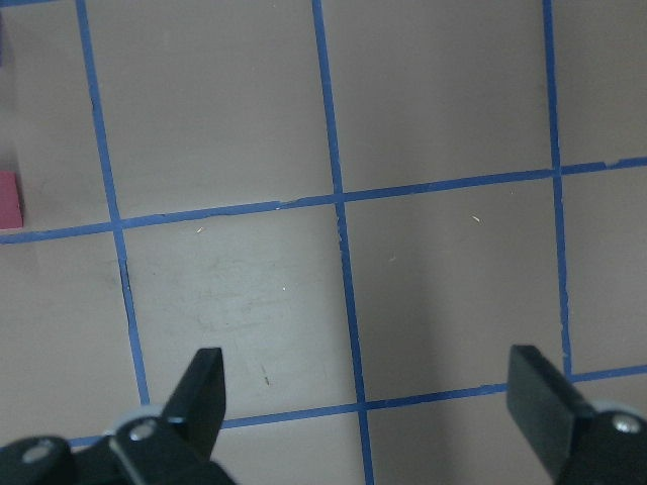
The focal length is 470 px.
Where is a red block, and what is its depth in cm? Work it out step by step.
Pixel: (10, 206)
Endpoints: (11, 172), (11, 228)
Size in the image = 228 - 172 = 56 px
True size ≈ 6.0 cm
Depth = focal length * true size / size in the image = 470 * 6.0 / 56 = 50.4 cm
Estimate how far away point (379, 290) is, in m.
0.52
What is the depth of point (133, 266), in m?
0.51
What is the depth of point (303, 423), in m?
0.54
